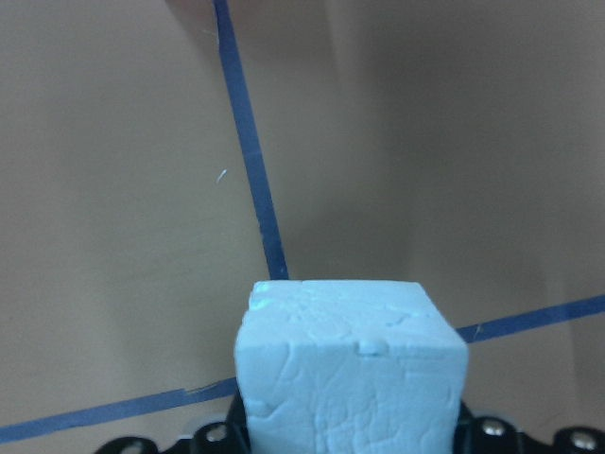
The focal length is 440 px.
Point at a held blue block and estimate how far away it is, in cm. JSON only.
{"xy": [350, 374], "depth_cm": 11.0}
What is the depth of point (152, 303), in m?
0.238
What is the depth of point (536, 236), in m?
0.241
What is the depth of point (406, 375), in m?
0.109
